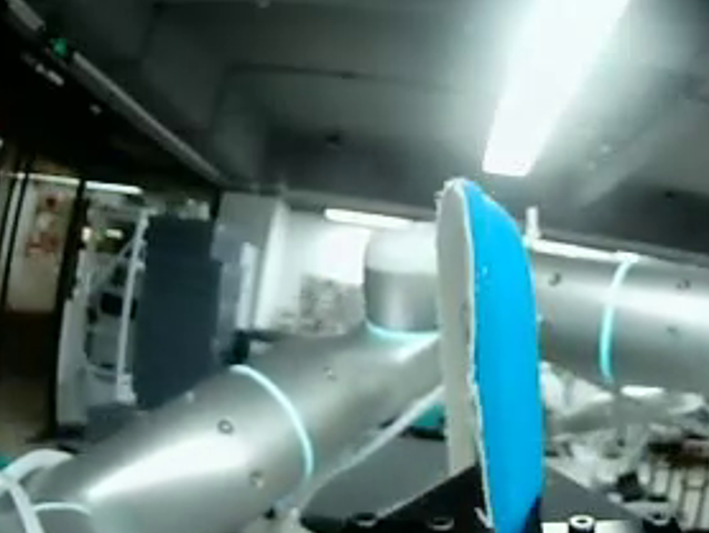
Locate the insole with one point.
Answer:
(498, 414)

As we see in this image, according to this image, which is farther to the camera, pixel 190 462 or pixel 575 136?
pixel 575 136

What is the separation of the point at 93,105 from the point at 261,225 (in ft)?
7.070

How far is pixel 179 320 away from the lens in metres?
1.870

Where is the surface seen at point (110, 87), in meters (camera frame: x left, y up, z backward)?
(1.973, 1.332, -3.735)

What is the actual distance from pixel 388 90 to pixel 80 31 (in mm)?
2355

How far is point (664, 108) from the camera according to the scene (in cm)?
283.8

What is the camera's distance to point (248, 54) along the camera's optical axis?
13.141 ft

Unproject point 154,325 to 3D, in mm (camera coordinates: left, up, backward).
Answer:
(749, -203, -1885)

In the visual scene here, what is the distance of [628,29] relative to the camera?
2455 mm

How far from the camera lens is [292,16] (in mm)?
3359

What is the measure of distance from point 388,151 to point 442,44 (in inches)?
73.82

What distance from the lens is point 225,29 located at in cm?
370.1

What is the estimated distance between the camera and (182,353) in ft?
6.097

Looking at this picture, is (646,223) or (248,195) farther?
(248,195)

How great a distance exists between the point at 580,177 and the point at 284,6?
9.469 feet

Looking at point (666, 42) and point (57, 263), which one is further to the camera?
point (57, 263)

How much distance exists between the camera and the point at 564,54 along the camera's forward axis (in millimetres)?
1961
